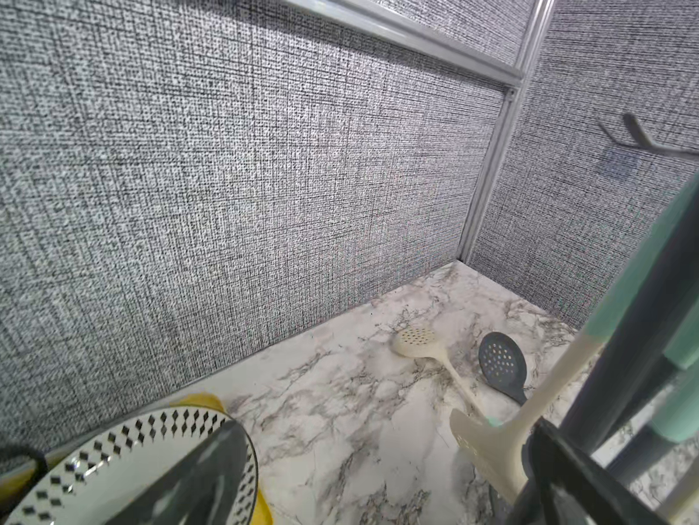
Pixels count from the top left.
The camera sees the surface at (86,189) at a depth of 33.3 centimetres.
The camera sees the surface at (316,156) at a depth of 46.8 centimetres.
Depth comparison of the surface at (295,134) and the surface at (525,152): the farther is the surface at (525,152).
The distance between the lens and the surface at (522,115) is 70.4 centimetres.
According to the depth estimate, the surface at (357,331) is 57.0 centimetres from the camera.
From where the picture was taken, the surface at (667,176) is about 52.5 centimetres away.
